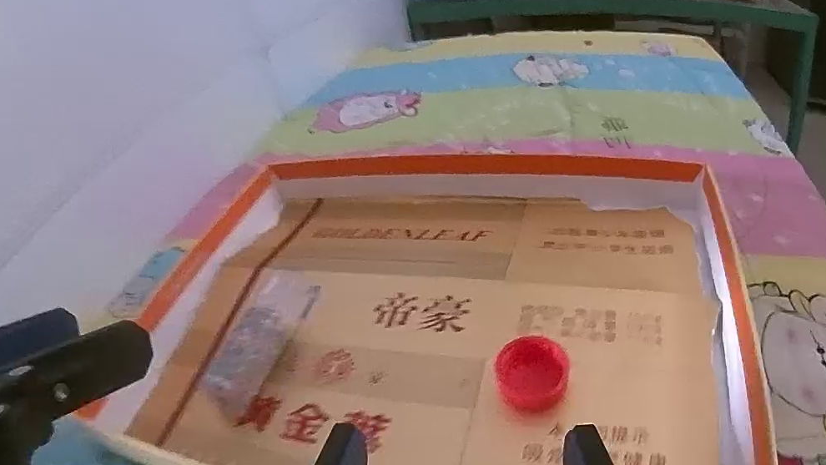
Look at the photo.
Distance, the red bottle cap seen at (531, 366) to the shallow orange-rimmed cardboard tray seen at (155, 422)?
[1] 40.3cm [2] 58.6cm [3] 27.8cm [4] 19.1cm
4
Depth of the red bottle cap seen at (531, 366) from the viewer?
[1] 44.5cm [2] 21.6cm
2
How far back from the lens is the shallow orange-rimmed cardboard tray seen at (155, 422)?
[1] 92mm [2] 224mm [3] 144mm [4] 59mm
2
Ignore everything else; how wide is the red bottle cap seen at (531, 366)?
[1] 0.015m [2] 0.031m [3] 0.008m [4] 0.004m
2
